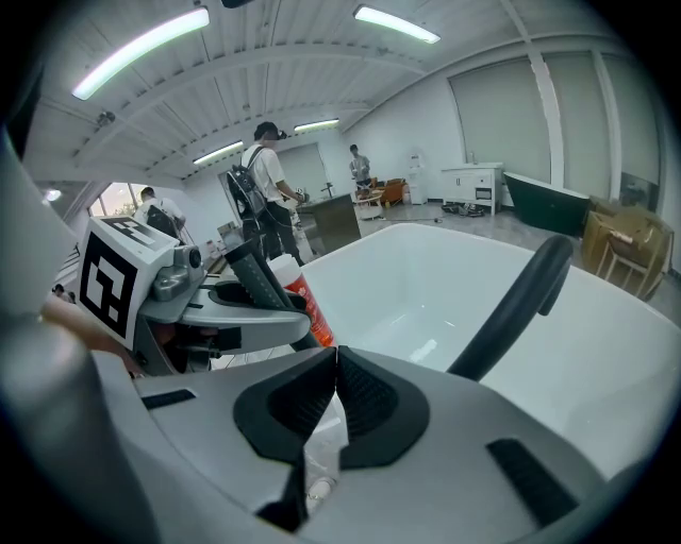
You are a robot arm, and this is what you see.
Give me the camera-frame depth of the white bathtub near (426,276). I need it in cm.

79.5 centimetres

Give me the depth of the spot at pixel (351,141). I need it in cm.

458.2 centimetres

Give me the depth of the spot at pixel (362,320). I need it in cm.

85.3 centimetres

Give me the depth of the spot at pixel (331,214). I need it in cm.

163.7 centimetres

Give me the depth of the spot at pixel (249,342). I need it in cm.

11.1 centimetres

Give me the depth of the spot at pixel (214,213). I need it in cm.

423.7 centimetres

